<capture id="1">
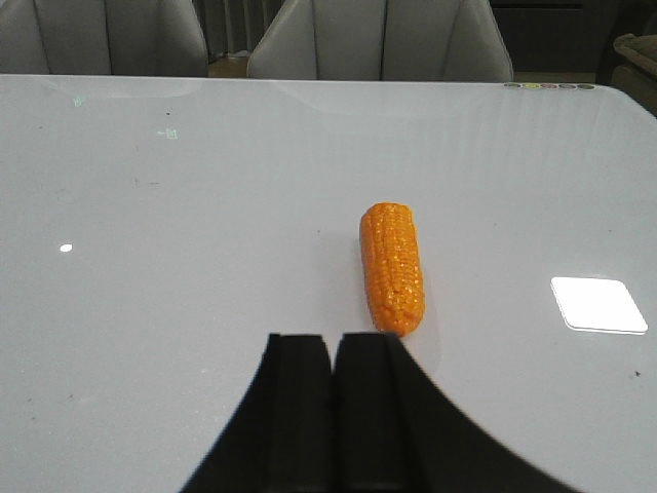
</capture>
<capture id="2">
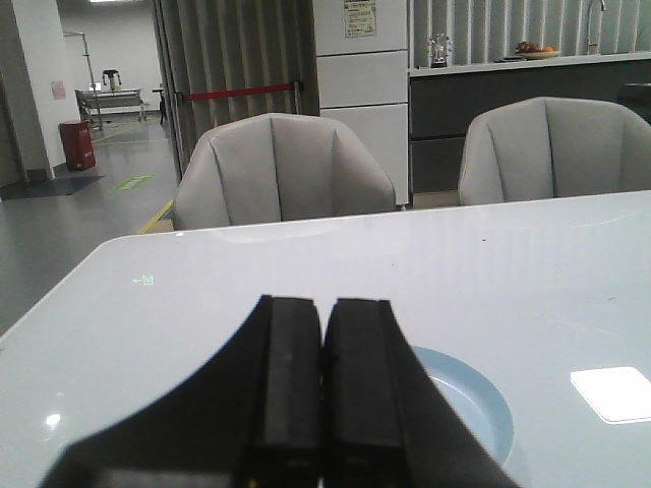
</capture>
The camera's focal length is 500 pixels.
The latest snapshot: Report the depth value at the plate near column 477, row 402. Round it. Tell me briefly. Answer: Somewhere near 41 cm.
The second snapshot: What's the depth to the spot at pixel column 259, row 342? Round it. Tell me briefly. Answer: 10 cm.
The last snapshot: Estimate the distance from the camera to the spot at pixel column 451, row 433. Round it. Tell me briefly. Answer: It's about 7 cm away.
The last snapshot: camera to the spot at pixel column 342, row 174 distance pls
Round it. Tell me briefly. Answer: The depth is 116 cm.
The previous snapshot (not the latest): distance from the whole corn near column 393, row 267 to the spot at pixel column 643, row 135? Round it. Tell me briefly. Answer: 48 cm
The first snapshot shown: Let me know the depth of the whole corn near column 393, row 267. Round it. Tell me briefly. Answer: 34 cm, roughly.
